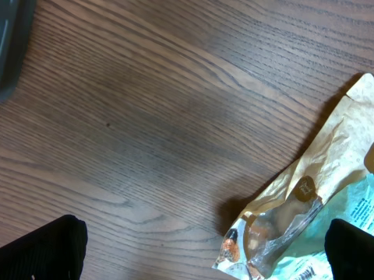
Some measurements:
lens-to-bag seen at <343, 179> distance: 7.8 in.
the bag seen at <343, 179> ↔ the point at <23, 58> distance: 11.4 in.
the point at <311, 76> z distance from camera: 8.5 in.
the point at <76, 67> depth estimate: 8.9 in.
viewer distance to the point at <276, 165>: 9.5 in.
lens-to-point at <23, 58> distance: 8.9 in.
range the point at <76, 67> to the point at <53, 67>: 0.8 in.
